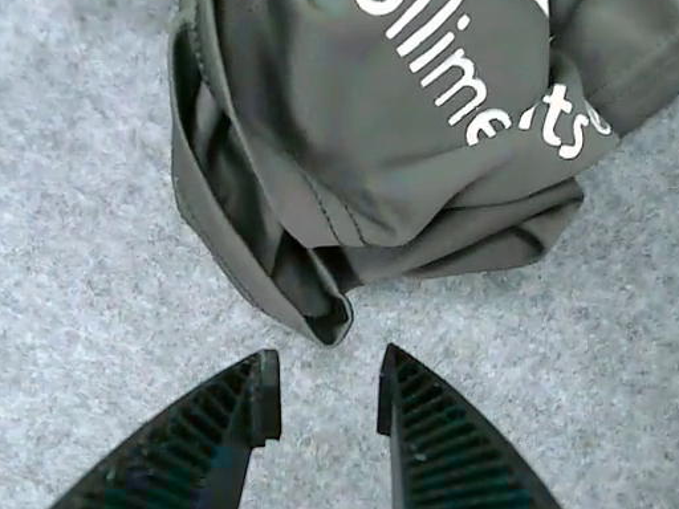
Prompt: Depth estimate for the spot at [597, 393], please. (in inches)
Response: About 9.4 inches.

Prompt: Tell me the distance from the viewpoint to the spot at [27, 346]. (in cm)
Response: It's 22.9 centimetres away.

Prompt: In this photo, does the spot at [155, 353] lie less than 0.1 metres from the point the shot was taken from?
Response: No

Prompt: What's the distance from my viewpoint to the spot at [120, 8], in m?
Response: Maybe 0.198 metres.

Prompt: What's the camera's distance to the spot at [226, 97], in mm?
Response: 134 millimetres, roughly.

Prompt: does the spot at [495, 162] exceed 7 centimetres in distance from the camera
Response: Yes

